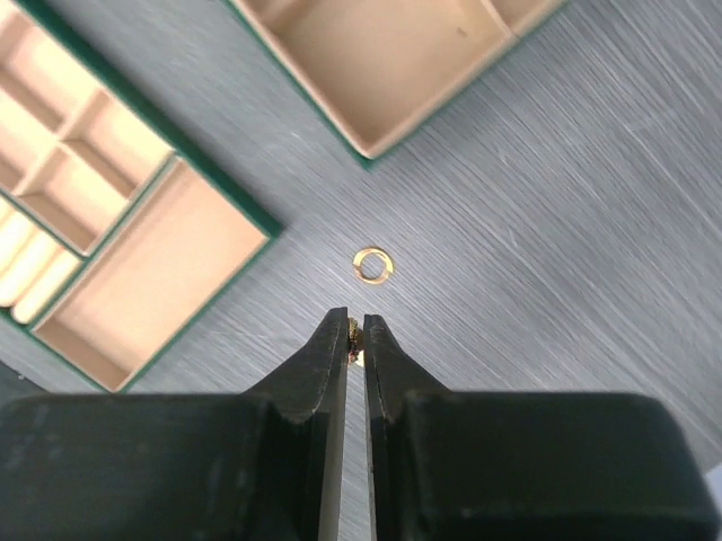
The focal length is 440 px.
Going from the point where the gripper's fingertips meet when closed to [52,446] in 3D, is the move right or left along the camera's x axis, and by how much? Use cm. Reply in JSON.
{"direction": "left", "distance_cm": 2.0}

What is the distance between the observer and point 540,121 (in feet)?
0.780

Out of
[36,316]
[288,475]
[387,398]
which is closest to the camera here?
[288,475]

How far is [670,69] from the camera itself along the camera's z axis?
0.227 meters

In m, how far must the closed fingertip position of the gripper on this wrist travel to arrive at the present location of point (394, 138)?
0.081

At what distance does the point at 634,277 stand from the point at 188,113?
27.7 centimetres

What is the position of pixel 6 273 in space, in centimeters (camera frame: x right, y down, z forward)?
(-20.7, 0.2, 25.3)

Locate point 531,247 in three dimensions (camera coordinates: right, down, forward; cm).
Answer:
(10.1, -1.3, 26.2)

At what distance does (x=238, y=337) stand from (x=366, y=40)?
0.627ft

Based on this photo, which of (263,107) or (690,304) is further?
(690,304)

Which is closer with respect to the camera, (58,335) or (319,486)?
(319,486)

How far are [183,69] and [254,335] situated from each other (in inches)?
6.30

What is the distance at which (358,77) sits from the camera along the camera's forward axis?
22.8 centimetres

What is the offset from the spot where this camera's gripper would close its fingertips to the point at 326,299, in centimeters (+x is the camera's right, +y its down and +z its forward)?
(-2.0, 0.0, 12.7)

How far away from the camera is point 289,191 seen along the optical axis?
25.3 cm

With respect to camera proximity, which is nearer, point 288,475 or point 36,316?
point 288,475

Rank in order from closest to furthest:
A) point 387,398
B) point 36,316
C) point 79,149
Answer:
point 387,398, point 79,149, point 36,316

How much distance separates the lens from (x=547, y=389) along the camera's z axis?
0.296m

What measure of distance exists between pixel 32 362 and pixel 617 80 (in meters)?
0.398

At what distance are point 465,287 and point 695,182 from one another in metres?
0.141

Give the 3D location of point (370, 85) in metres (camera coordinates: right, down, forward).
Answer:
(0.004, -0.096, 0.229)

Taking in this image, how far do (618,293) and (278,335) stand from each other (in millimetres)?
215

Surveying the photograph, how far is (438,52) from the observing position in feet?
0.730

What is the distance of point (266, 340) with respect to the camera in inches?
11.29

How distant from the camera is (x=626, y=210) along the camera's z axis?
25.3cm

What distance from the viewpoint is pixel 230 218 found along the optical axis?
10.06 inches

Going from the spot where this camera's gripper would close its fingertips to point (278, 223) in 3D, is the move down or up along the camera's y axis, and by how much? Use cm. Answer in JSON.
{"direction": "up", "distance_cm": 4.5}
